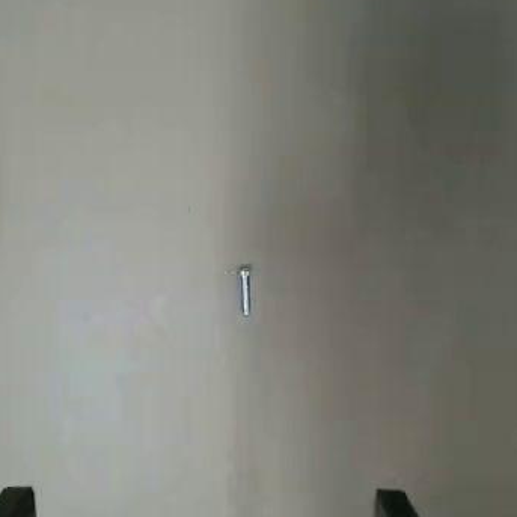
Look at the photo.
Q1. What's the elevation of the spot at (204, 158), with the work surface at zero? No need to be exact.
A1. about 0 cm

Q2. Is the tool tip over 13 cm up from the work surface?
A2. yes

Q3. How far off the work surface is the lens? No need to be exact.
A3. about 42 cm

